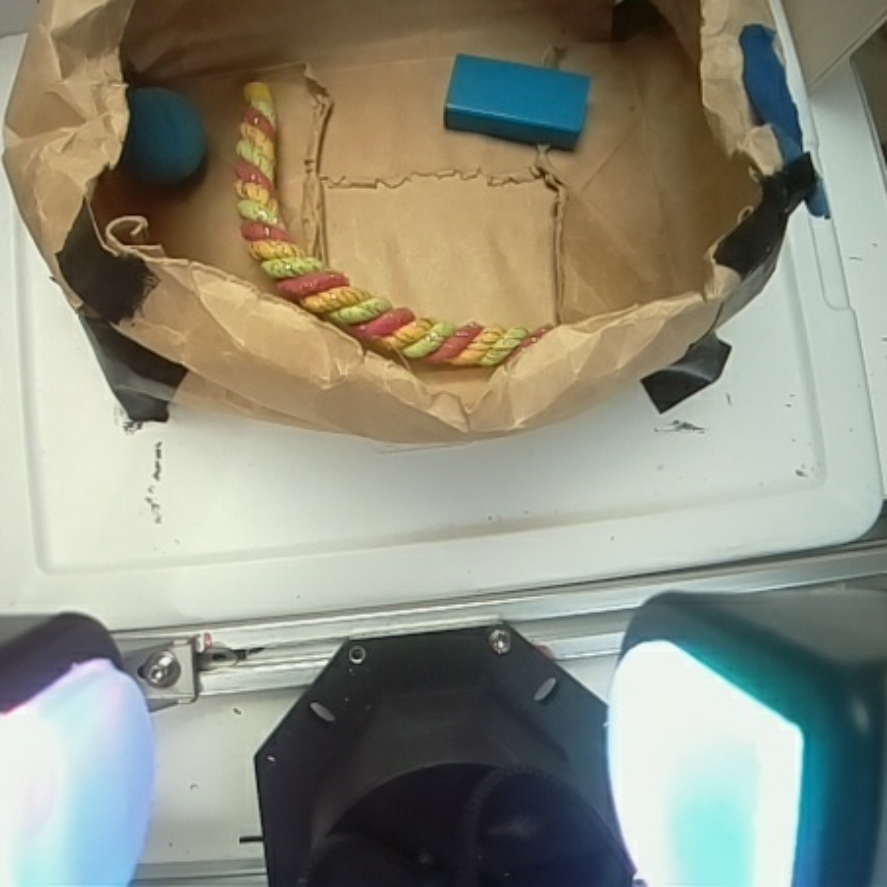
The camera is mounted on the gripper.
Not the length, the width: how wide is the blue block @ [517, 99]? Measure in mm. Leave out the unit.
35
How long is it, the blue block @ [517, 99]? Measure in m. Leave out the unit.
0.062
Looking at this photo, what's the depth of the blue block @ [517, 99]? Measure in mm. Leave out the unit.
283
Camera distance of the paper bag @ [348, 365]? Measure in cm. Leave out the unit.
16.8
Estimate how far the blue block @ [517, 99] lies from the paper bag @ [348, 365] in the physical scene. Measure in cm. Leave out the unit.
18.9
